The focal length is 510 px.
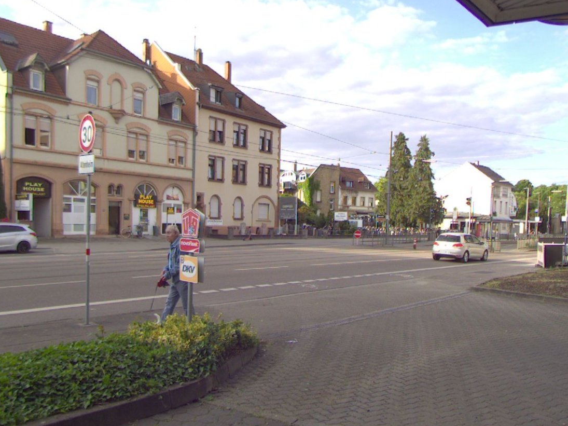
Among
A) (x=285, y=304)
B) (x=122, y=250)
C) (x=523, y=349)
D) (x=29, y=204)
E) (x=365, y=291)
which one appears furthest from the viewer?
(x=29, y=204)

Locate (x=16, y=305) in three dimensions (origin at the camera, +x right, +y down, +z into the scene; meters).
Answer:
(-5.31, 1.76, 9.80)

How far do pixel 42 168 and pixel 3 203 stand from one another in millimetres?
3561

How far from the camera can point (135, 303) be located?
10729mm

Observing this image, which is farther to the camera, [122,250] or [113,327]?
[122,250]

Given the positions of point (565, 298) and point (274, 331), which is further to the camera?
point (565, 298)

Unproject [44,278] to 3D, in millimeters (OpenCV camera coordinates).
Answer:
(-6536, 1700, 13500)

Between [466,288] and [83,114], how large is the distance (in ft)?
34.7

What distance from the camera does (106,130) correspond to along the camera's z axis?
3790cm

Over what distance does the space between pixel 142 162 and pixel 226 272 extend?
86.3 ft

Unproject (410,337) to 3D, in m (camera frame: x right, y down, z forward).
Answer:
(1.91, 1.82, 7.78)

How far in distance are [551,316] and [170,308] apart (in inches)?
267

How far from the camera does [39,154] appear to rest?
111 feet

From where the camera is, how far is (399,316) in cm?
963

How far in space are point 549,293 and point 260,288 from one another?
22.4ft

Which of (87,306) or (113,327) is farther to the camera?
(87,306)

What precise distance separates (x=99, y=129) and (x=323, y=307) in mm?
31459

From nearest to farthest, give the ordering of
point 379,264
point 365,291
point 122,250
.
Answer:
1. point 365,291
2. point 379,264
3. point 122,250

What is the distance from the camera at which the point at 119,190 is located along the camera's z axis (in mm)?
38895

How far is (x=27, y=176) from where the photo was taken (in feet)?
110

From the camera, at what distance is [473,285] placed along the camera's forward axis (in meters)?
14.2

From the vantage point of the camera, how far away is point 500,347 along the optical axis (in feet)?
22.9

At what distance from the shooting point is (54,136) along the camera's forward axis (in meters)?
34.6
